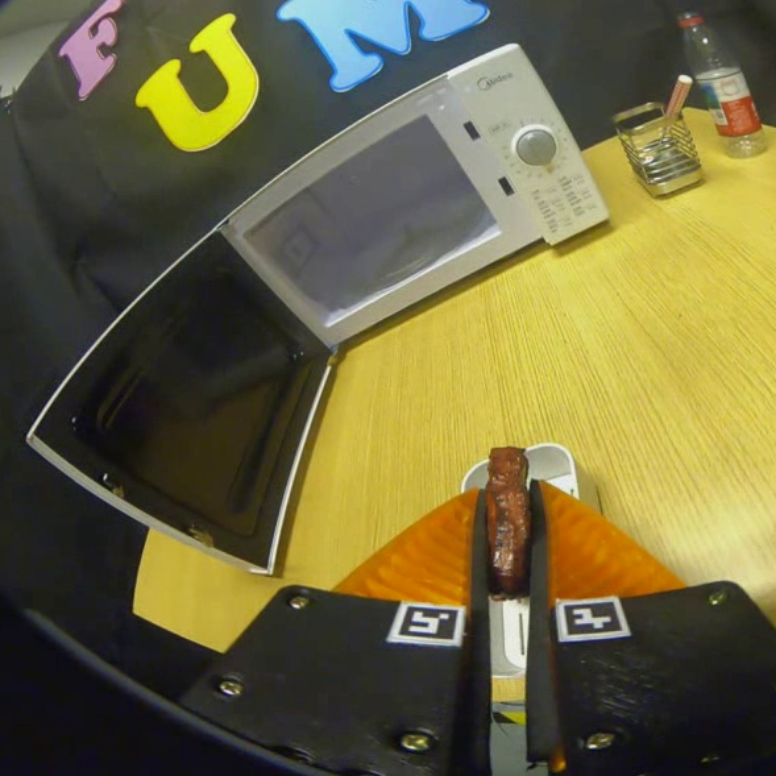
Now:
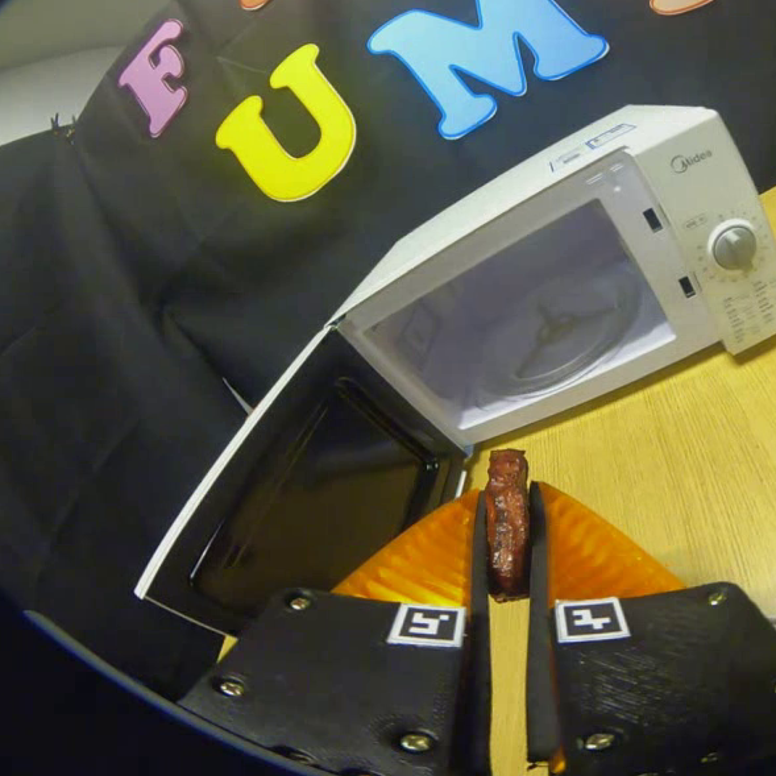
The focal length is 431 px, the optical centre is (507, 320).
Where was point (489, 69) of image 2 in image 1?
[379, 32]
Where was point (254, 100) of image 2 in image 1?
[174, 63]
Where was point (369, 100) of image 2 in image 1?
[273, 61]
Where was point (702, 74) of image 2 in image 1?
[573, 36]
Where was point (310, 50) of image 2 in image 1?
[228, 19]
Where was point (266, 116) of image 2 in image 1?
[182, 77]
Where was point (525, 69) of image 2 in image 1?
[411, 31]
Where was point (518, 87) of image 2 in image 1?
[403, 47]
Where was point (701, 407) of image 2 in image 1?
[521, 289]
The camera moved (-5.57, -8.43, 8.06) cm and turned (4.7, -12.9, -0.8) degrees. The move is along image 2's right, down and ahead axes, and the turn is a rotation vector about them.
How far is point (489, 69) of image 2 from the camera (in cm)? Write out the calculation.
Same point in image 1: (379, 32)
Lens distortion: too large to triangulate
Estimated depth ≈ 61.0 cm
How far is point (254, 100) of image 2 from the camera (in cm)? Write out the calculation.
Same point in image 1: (174, 63)
Lens distortion: too large to triangulate
Estimated depth ≈ 64.0 cm
